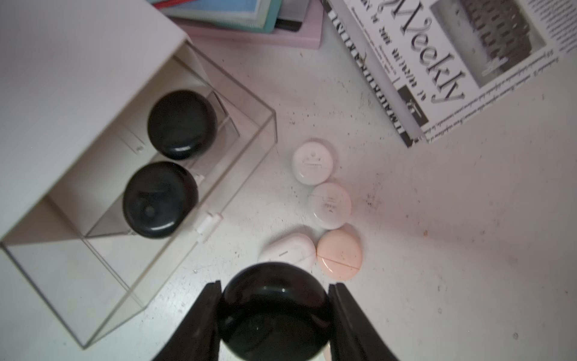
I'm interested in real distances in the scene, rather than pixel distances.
Distance of point (446, 63) relative to point (303, 83)? -> 6.1 inches
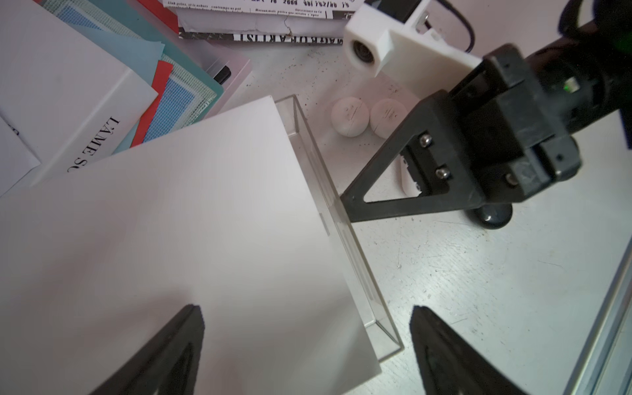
Distance of point (124, 83) relative to point (73, 343)? -> 8.4 inches
